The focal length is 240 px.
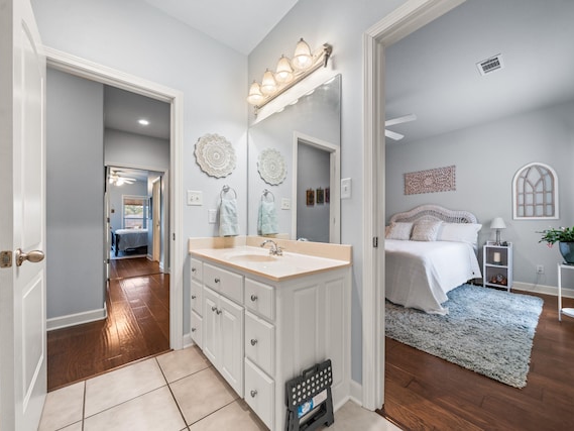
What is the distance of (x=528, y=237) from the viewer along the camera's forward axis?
3.51 metres

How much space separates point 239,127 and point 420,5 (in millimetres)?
1709

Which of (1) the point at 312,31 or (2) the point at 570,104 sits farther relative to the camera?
(2) the point at 570,104

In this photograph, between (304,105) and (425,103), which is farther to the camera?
(425,103)

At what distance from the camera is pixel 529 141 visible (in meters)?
3.52

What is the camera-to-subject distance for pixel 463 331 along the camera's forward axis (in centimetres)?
219

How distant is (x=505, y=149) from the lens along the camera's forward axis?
3.73 metres

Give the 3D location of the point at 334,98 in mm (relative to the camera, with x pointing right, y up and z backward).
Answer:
(314, 766, -1568)

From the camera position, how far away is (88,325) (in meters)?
2.53

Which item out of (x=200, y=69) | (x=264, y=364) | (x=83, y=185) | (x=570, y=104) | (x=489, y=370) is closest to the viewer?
(x=264, y=364)

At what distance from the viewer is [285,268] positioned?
1.26 metres

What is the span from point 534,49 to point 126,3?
3581 mm

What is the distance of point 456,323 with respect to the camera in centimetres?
236

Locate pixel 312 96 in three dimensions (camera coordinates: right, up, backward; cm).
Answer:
(19, 88, -177)

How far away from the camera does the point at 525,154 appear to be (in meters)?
3.55

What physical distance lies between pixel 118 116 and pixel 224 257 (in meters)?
3.58

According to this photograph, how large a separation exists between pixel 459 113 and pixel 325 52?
10.5 ft

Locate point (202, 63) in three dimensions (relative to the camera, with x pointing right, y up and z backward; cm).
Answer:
(-76, 138, -221)

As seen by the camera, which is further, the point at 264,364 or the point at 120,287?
the point at 120,287

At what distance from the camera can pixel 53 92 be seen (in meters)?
2.47

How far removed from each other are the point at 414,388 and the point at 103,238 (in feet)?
10.6

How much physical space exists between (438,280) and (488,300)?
3.59ft

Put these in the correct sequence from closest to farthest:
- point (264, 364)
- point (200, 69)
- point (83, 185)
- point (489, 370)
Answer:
1. point (264, 364)
2. point (489, 370)
3. point (200, 69)
4. point (83, 185)
